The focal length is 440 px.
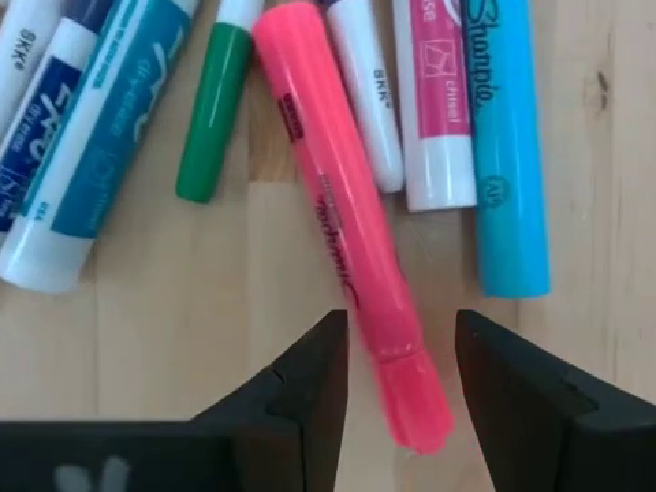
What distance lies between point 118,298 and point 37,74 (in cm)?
6.2

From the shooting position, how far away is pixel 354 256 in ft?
0.368

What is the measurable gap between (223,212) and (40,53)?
6.1cm

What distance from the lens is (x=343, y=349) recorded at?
9.1 cm

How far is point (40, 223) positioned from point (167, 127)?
0.133 ft

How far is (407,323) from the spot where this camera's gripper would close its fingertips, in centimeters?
0.5

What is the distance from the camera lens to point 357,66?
0.116 metres

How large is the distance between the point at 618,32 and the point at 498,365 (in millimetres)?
108

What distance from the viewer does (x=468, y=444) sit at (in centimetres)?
12.9

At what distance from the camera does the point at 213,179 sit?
0.122 metres

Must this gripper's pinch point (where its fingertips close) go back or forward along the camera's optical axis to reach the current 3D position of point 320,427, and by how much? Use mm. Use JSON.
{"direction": "back", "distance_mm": 39}

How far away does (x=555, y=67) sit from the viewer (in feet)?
0.401

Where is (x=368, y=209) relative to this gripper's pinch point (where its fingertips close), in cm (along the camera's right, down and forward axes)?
(-0.8, -2.8, 0.4)

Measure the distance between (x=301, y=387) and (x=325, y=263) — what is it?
0.208 ft

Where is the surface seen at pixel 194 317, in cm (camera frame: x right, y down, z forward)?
(-3.8, 2.1, 13.1)

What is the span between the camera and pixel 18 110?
0.397 feet

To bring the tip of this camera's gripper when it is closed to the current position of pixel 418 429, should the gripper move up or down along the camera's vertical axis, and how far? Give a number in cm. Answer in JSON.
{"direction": "down", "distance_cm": 2.9}

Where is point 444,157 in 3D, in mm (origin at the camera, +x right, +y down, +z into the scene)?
(29, -22, 110)

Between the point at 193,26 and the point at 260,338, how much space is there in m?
0.090

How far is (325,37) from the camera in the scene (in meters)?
0.114

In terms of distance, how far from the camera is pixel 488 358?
0.080 meters

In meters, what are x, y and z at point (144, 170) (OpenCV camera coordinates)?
(-0.052, -0.021, 0.129)

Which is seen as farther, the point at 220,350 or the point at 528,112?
the point at 220,350
